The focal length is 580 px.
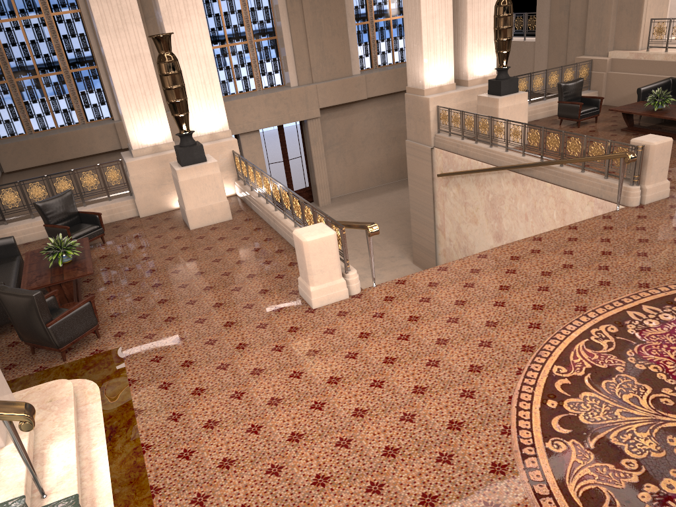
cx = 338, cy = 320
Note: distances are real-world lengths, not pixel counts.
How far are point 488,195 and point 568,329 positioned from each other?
5722mm

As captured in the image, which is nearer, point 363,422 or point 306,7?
point 363,422

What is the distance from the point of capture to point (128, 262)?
27.6 ft

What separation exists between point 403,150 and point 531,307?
1507cm

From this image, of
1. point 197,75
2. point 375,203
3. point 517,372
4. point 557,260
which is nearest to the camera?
point 517,372

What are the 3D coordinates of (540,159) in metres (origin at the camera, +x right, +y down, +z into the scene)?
(3.25, -2.57, 9.31)

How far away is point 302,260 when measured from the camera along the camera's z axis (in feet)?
20.8

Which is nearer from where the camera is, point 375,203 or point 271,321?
point 271,321

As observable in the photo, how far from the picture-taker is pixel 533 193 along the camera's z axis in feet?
31.3

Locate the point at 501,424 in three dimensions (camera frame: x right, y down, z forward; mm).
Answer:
(1252, 796, 4458)

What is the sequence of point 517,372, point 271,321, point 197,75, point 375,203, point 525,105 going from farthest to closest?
1. point 375,203
2. point 525,105
3. point 197,75
4. point 271,321
5. point 517,372

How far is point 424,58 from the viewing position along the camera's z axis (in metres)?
11.4

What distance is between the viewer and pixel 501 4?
10124mm

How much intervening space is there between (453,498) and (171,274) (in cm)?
525

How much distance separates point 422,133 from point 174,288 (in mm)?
6986

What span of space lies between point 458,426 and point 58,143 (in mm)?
14518

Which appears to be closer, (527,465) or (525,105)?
(527,465)

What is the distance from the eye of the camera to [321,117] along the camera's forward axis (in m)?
18.2

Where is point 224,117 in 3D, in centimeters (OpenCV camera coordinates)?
(-202, -360, 1035)

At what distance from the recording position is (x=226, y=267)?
7.78 m

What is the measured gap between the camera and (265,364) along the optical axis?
560 centimetres

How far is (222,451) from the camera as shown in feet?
15.0

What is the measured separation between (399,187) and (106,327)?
14500 millimetres
